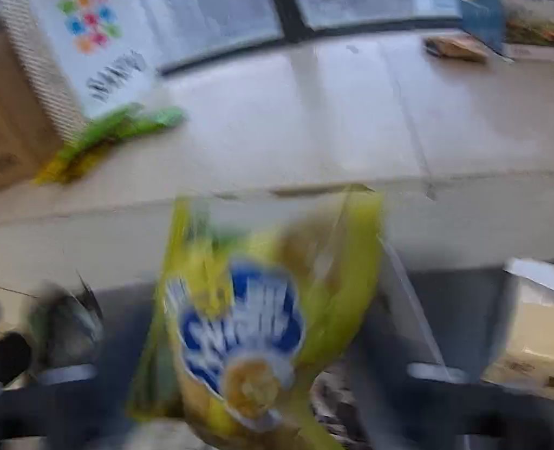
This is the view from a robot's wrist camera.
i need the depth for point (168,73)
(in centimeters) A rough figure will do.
80 centimeters or so.
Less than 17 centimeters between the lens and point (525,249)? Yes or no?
No.
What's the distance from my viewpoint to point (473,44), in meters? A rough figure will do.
Looks like 0.43 meters.
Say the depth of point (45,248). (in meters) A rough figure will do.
Maybe 0.47 meters.
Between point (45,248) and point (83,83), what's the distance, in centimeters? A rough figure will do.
Just about 34 centimeters.
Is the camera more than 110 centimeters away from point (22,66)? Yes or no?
No.
